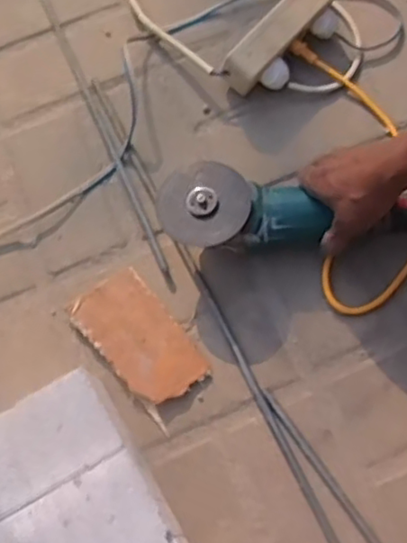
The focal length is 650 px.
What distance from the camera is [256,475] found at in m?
0.621

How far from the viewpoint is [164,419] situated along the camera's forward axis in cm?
64.4

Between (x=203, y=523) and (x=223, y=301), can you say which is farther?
(x=223, y=301)

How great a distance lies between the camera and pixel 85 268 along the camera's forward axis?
2.339ft

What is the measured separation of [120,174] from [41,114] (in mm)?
134

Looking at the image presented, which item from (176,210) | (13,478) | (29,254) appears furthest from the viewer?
(29,254)

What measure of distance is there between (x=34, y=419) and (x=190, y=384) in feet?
0.500

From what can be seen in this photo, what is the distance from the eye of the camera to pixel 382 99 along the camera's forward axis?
0.736 m

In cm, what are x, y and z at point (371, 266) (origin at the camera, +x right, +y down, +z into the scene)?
(17.8, -0.6, 67.5)

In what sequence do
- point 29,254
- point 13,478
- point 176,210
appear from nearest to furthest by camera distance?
point 13,478 < point 176,210 < point 29,254

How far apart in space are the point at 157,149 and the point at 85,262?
0.510 ft

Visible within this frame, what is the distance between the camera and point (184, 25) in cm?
80.2

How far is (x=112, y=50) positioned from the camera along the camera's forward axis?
79.9 centimetres

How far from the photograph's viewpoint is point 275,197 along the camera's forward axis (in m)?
0.651

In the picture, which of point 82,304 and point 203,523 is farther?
point 82,304

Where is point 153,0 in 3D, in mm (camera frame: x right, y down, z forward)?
(-61, -335, 810)

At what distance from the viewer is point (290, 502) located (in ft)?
1.988

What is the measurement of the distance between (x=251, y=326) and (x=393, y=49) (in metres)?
0.376

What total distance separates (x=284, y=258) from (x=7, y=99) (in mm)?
396

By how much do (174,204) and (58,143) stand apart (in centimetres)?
20.3

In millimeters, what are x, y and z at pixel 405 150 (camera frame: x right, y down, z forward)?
(167, -99, 524)

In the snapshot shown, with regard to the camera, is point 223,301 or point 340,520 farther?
point 223,301

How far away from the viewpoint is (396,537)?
0.577 meters
